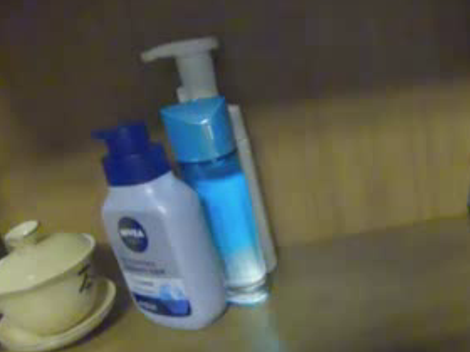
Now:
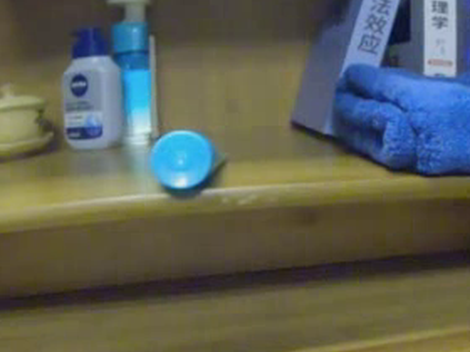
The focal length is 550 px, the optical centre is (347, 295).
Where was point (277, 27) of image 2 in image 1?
[431, 60]
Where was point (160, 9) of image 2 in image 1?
[234, 51]
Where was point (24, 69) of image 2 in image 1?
[41, 174]
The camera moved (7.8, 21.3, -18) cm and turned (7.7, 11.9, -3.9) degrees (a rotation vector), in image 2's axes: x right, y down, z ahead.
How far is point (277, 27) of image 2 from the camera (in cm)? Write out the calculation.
Match in image 1: (431, 60)
Lens distortion: too large to triangulate
Depth ≈ 55.0 cm
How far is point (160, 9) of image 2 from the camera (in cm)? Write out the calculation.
Match in image 1: (234, 51)
Lens distortion: too large to triangulate
Depth ≈ 50.1 cm
